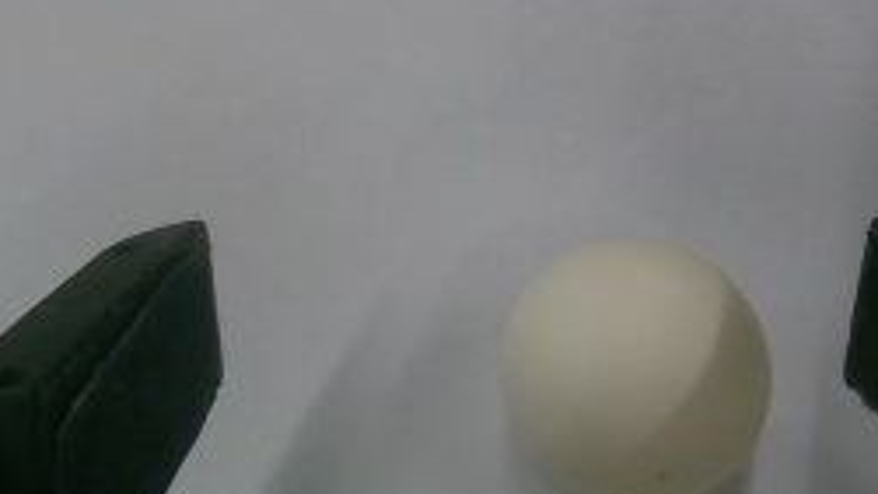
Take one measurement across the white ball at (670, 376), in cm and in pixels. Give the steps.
True size ≈ 3.8 cm
Opposite edges: (501, 376), (767, 376)
Size in the image = 767 - 501 = 266 px
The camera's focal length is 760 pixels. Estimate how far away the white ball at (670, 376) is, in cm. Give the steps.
Distance from the camera = focal length · true size / size in the image = 760 · 3.8 / 266 = 10.9 cm
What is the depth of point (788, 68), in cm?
20.5
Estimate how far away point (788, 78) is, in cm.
20.2
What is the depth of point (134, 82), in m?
0.184
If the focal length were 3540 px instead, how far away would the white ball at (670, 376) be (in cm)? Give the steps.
Distance from the camera = focal length · true size / size in the image = 3540 · 3.8 / 266 = 50.6 cm
